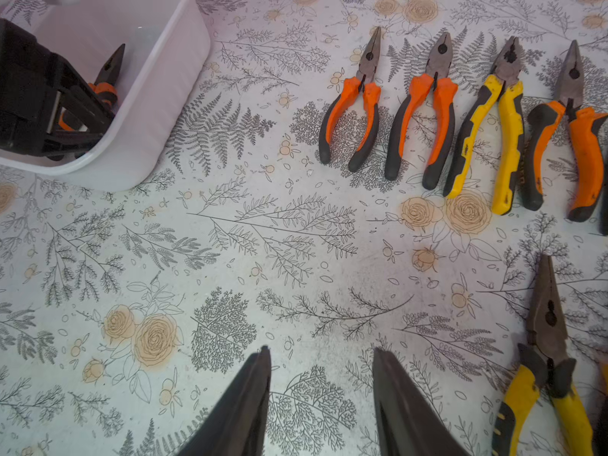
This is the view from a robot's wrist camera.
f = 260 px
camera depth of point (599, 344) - 17.3 centimetres.
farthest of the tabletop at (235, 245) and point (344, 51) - Point (344, 51).
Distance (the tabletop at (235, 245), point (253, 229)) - 2.2 centimetres.
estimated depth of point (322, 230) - 23.4 centimetres.
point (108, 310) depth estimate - 24.7 centimetres.
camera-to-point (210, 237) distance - 25.2 centimetres.
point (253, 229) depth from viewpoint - 24.6 centimetres.
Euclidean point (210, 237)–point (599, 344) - 31.8 centimetres.
